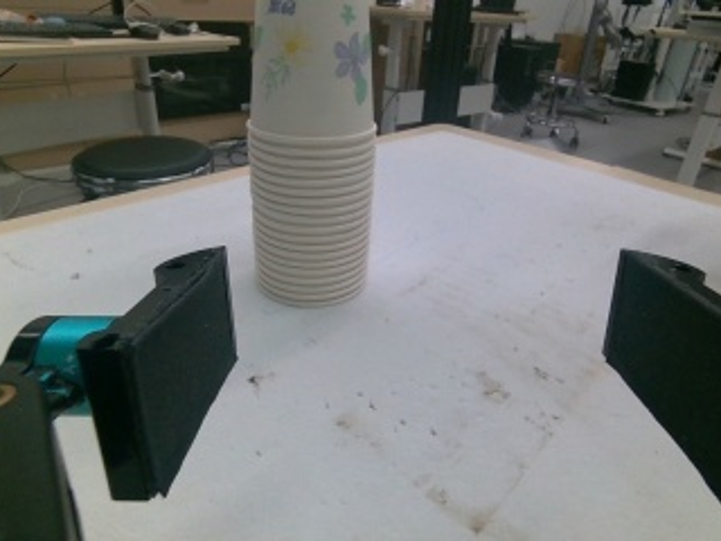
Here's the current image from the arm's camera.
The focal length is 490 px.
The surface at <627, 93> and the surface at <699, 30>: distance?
~3.55 meters

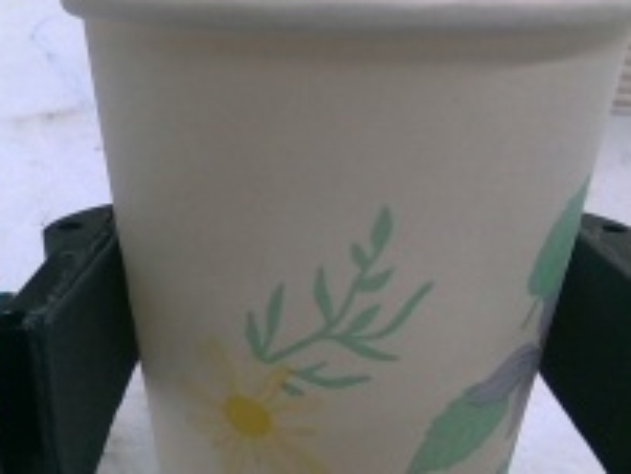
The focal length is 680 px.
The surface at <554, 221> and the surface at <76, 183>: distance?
~0.17 meters

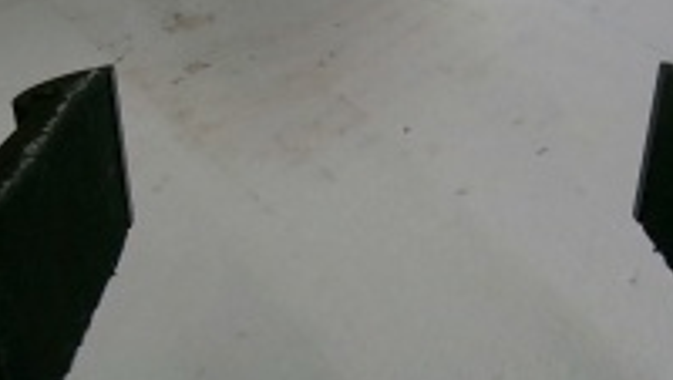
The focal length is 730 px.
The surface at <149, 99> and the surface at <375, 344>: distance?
~0.12 meters

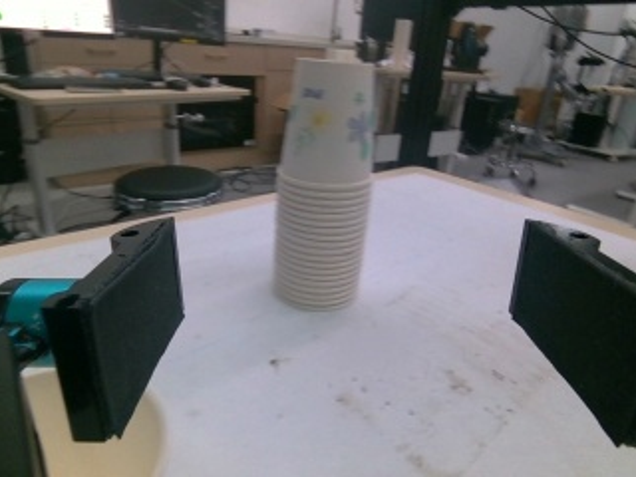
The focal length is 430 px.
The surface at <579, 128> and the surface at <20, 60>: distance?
~4.78 meters

